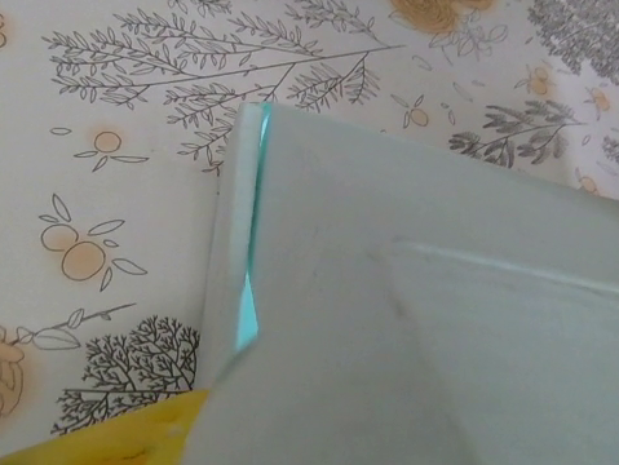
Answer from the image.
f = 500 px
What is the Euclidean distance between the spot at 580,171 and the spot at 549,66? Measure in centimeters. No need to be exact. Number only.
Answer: 7
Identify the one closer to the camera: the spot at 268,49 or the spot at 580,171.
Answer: spot at 268,49
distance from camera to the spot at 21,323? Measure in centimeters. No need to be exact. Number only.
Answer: 14
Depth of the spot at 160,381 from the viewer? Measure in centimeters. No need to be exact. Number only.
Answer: 15
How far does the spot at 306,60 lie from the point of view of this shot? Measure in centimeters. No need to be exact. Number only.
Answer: 22
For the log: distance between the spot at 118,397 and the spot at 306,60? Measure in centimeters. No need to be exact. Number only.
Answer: 15
